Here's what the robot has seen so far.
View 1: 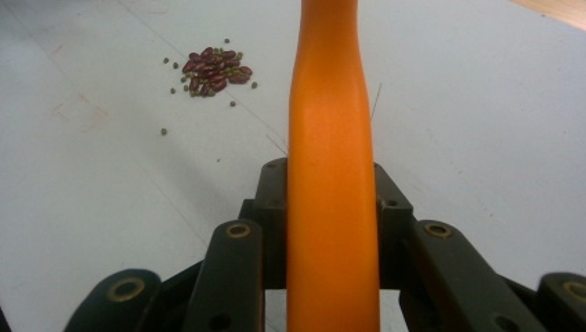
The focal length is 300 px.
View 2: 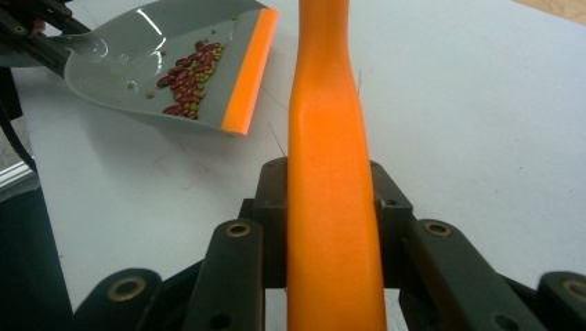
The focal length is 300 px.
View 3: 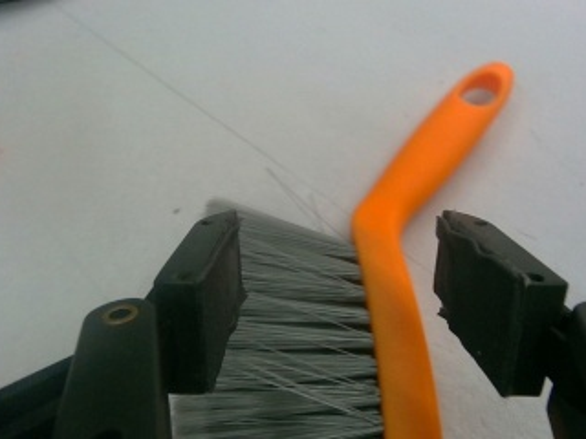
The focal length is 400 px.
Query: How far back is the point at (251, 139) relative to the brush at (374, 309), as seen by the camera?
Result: 62mm.
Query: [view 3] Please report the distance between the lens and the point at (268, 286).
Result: 150mm.
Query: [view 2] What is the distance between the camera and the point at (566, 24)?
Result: 306mm.
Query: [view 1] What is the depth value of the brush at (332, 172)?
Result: 76mm.
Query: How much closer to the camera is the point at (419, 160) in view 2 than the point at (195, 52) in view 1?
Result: 59mm.
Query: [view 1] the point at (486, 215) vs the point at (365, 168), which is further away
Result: The point at (486, 215).
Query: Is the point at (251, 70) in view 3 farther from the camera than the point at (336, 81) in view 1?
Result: Yes.
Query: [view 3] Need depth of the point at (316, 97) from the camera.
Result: 204mm.
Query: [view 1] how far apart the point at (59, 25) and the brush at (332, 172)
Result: 374mm.
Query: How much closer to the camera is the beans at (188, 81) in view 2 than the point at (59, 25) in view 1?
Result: 55mm.
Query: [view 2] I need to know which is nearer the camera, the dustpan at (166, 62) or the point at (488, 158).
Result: The point at (488, 158).
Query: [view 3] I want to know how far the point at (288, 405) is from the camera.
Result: 118mm.
